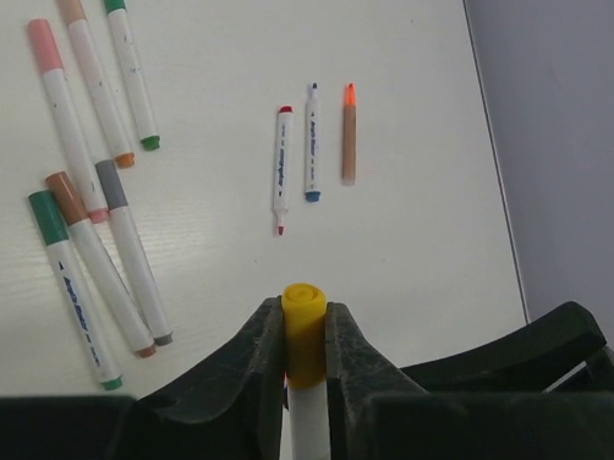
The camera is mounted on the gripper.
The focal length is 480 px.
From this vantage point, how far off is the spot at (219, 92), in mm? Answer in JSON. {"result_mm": 376}
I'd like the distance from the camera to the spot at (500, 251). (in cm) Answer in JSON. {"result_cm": 64.3}
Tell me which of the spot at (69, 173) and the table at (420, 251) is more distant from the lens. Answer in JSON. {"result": "table at (420, 251)"}
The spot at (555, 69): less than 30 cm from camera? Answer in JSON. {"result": false}
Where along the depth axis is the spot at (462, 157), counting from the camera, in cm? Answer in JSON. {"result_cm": 61.1}
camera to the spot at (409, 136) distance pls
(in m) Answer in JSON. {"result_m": 0.537}
